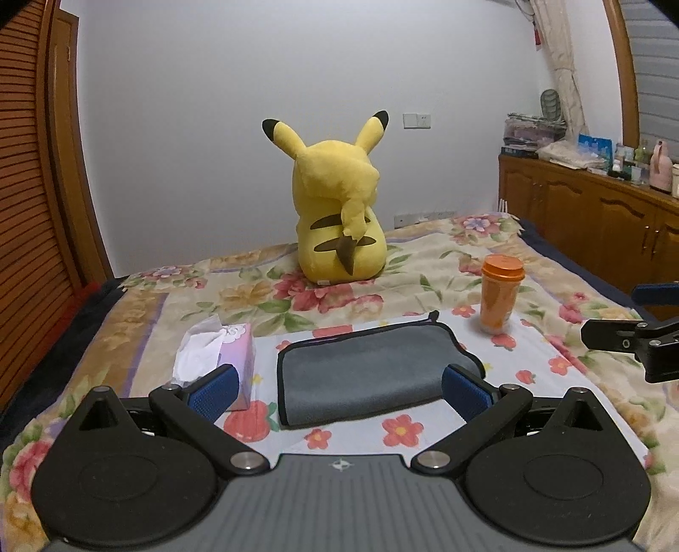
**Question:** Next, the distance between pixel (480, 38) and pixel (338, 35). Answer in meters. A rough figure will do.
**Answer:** 0.9

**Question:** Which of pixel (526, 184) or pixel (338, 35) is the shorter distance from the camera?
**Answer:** pixel (338, 35)

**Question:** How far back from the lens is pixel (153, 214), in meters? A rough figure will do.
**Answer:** 1.6

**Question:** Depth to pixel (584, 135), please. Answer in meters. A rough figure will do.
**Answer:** 1.2

